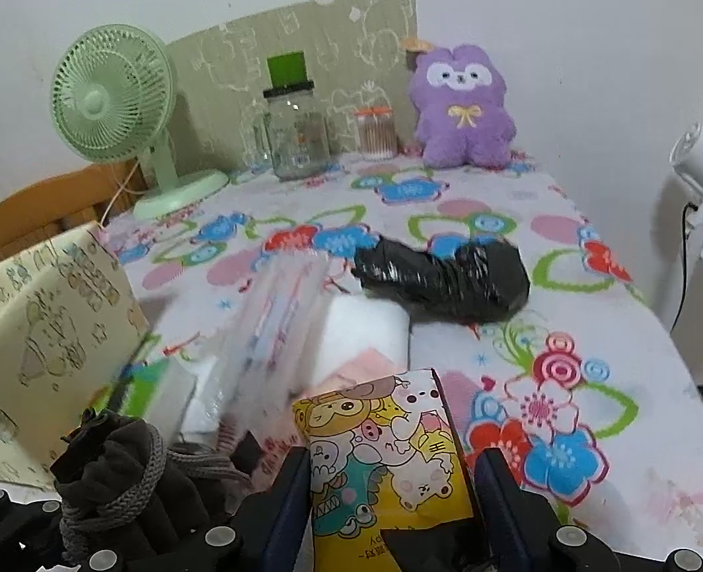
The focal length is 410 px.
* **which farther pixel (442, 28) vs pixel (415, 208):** pixel (442, 28)
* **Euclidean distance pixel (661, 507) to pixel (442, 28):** 0.666 metres
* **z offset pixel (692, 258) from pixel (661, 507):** 0.384 metres
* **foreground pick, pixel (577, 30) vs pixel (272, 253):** pixel (272, 253)
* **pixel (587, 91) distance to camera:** 0.546 metres
